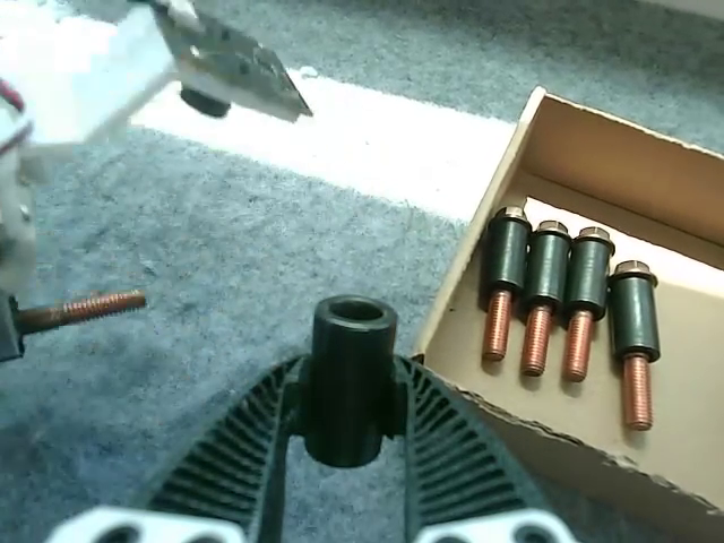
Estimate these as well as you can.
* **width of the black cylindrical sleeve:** 2.0cm.
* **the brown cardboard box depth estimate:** 25.2cm.
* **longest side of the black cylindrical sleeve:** 4.0cm.
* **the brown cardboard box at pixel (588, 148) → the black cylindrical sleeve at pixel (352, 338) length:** 19.3cm.
